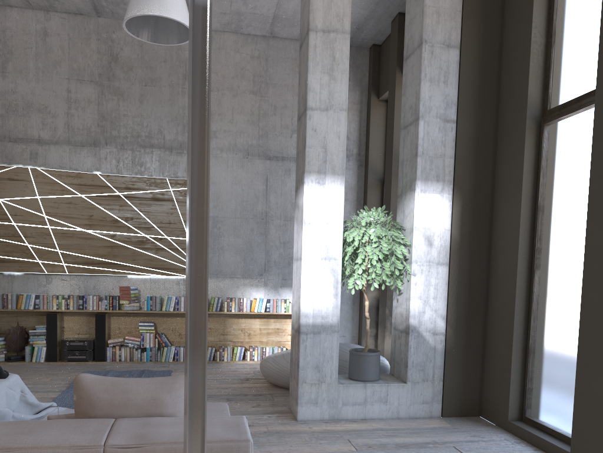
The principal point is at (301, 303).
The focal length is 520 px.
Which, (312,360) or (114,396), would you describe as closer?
(114,396)

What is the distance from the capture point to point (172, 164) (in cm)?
801

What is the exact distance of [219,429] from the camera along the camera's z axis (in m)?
2.37

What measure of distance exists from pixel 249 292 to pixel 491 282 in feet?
13.5

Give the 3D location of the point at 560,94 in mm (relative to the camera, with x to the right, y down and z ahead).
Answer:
(2345, -1899, 4669)

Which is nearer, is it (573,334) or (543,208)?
(573,334)

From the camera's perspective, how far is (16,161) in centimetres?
758

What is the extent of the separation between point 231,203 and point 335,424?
443 centimetres

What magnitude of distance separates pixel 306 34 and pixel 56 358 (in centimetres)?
566

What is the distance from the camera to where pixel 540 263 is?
16.1 ft

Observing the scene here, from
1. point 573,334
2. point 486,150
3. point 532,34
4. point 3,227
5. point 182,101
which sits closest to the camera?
point 573,334

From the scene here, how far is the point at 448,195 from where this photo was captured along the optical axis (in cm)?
528

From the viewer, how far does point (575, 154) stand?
448 centimetres

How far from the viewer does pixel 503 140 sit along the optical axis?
5191 millimetres

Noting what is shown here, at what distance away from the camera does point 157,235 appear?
8.02 m

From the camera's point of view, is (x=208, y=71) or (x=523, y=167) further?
(x=523, y=167)

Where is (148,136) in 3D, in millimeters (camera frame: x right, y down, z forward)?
(-2347, -2565, 7902)

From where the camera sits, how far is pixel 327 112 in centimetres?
499

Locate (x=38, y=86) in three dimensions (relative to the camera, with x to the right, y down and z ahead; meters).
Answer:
(-3.85, -3.19, 7.57)

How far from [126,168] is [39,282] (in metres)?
2.15

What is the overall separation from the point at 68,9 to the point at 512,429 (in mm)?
8058

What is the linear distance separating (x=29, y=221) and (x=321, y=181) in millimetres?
4766

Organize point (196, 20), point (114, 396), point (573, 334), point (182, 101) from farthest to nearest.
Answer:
point (182, 101) > point (573, 334) > point (114, 396) > point (196, 20)
